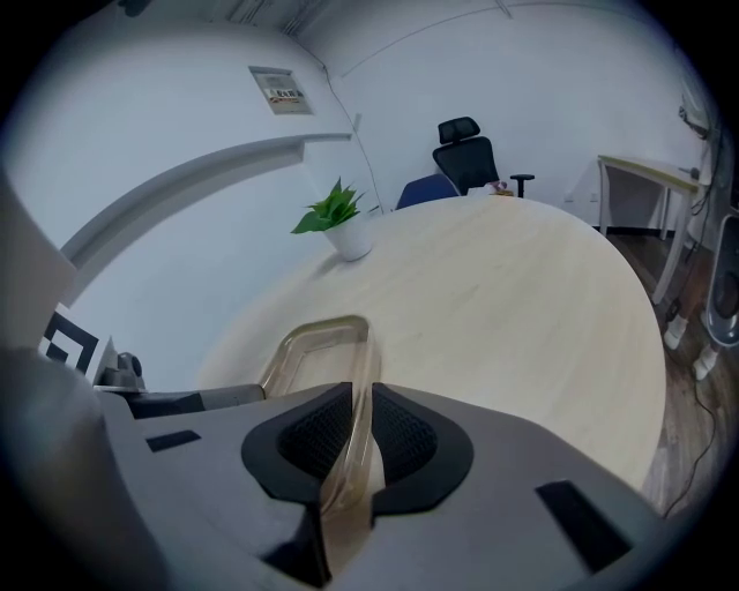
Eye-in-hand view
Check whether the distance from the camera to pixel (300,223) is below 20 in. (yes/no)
Yes.
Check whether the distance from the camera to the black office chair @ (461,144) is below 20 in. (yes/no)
No.
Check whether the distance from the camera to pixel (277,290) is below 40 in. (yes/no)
Yes.
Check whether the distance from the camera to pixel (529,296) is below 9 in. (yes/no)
Yes.
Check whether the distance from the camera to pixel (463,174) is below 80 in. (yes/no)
Yes.
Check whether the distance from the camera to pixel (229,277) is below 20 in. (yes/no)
No.
